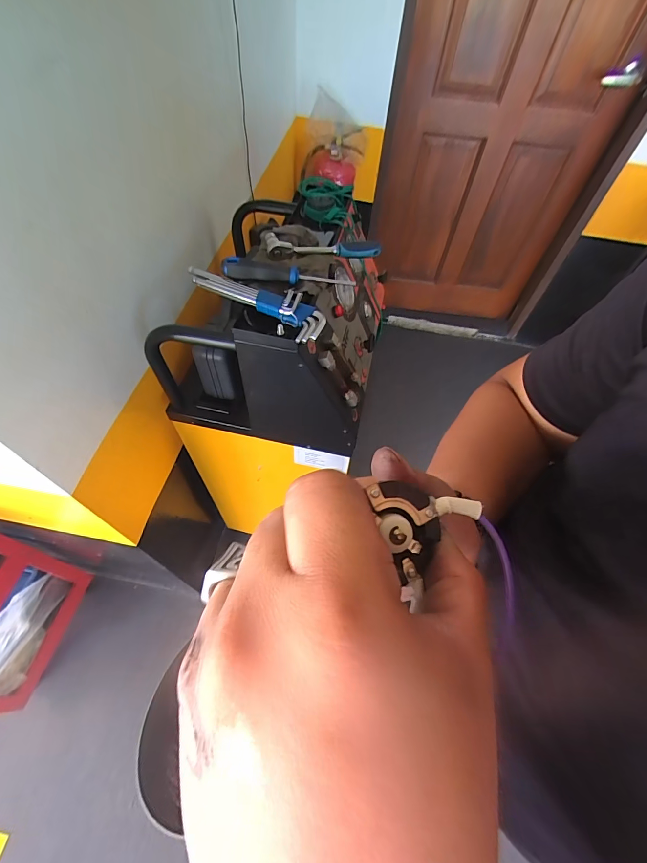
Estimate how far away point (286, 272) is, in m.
0.52
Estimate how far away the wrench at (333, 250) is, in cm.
58.8
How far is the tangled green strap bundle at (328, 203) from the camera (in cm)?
69.6
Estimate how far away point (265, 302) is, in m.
0.49
